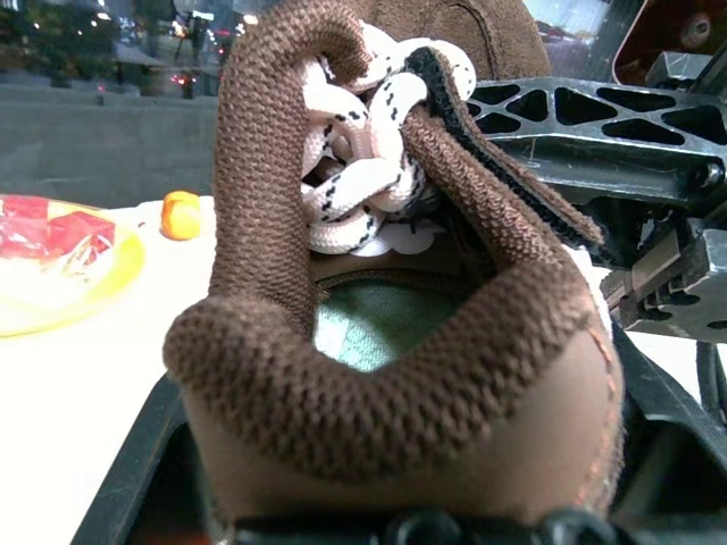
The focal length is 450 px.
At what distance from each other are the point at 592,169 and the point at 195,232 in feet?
1.654

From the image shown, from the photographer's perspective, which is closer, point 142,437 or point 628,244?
point 142,437

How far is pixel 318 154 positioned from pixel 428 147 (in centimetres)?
1.6

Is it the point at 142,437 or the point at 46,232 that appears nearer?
the point at 142,437

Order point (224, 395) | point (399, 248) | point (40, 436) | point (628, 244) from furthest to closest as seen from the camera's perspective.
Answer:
point (40, 436)
point (628, 244)
point (399, 248)
point (224, 395)

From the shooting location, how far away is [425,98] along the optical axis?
0.226 ft

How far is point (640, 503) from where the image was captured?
0.065m

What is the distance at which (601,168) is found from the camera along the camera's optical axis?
0.082 m

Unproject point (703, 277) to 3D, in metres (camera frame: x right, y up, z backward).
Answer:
(0.063, -0.001, -0.082)

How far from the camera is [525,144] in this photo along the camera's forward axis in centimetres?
8.0

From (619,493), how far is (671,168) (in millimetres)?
58

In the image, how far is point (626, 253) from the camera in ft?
0.327

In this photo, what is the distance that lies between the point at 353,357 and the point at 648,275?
2.63 inches

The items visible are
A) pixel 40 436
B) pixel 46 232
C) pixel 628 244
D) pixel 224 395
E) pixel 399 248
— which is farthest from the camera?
pixel 46 232

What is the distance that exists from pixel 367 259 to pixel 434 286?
0.013 m

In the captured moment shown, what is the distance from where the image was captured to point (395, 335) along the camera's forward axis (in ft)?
0.255

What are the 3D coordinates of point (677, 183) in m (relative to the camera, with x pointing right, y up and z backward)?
(0.058, 0.017, -0.082)

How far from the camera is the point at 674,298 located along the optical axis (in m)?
0.090

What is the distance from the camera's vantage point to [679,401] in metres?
0.064

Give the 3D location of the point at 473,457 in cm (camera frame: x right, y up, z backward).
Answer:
(1.2, -2.0, -4.8)

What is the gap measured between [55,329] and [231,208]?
349 mm

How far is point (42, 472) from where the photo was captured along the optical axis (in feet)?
0.767

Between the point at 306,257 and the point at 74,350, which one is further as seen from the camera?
the point at 74,350
